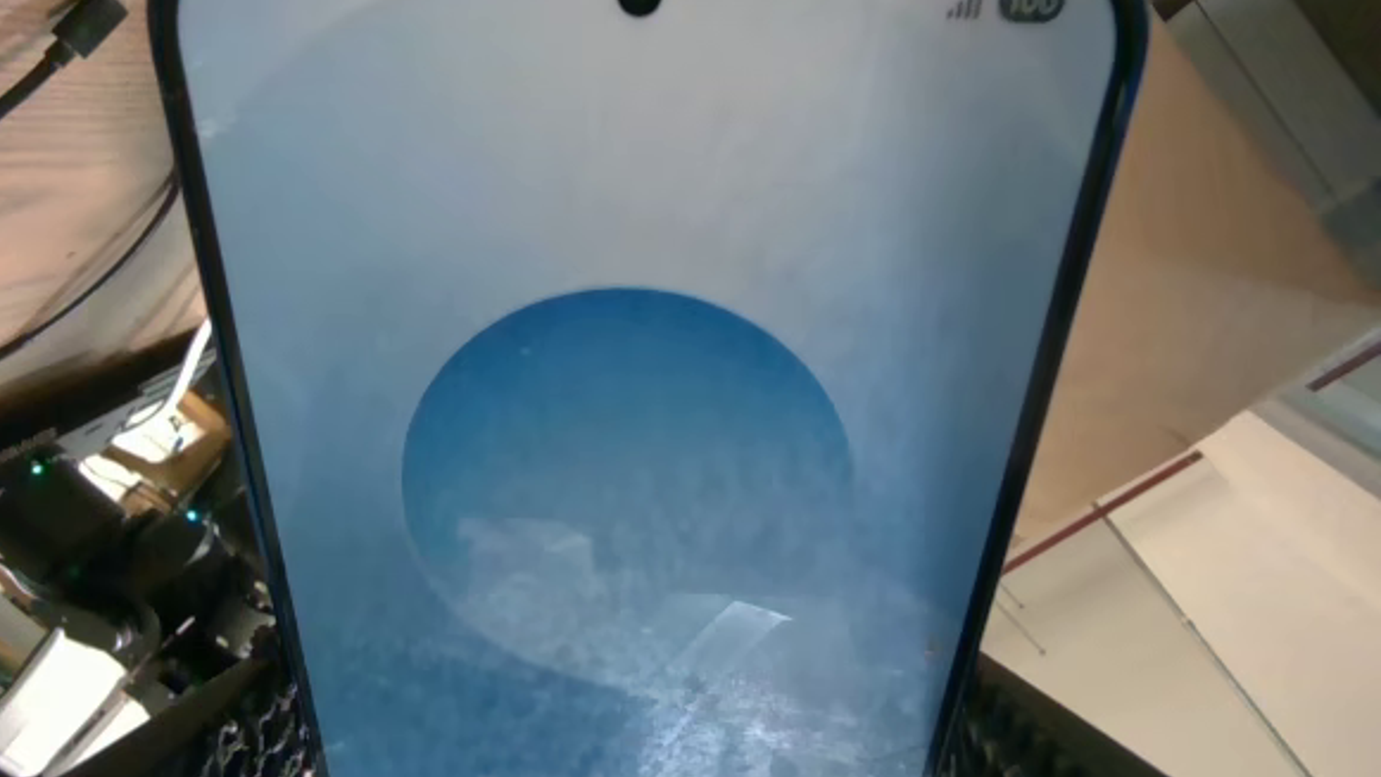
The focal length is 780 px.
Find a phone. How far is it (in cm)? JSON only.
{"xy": [645, 236], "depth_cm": 6.6}
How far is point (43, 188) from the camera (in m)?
0.319
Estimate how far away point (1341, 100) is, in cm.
72.7
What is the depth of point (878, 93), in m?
0.061
